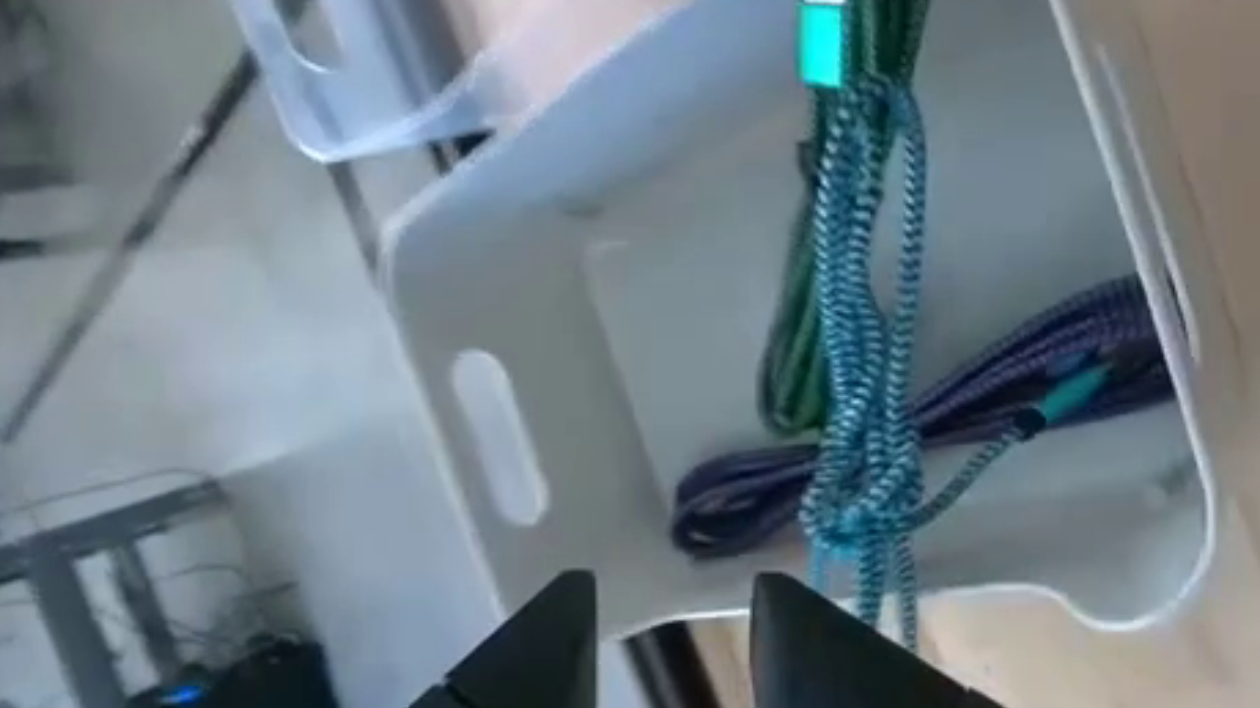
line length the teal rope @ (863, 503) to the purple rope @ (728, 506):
3.3 inches
